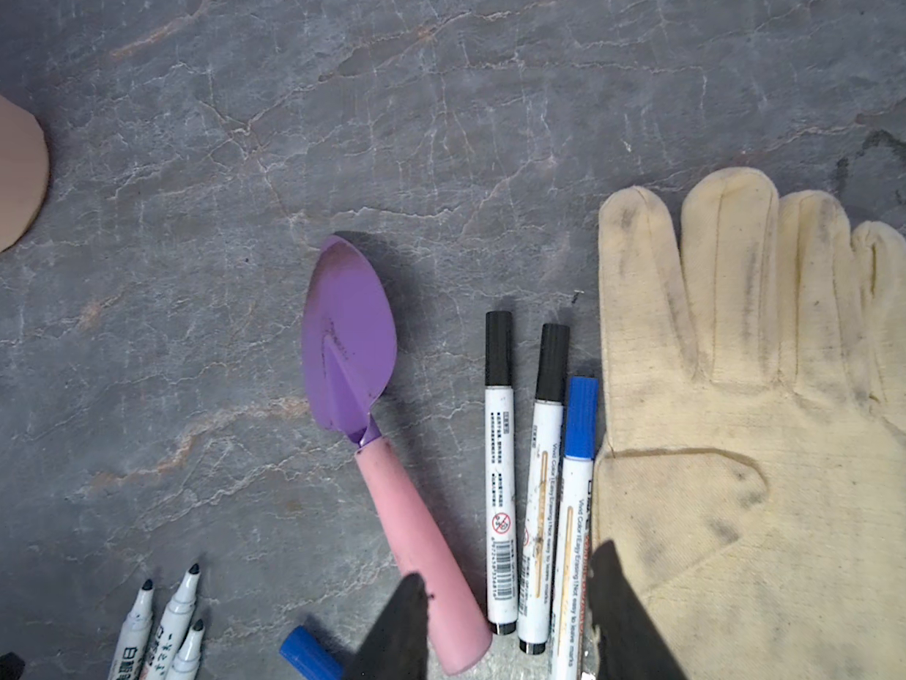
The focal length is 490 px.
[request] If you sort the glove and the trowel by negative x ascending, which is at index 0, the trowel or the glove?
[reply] The glove
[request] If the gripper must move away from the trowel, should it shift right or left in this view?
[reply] Right
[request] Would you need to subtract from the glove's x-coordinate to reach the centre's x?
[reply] Yes
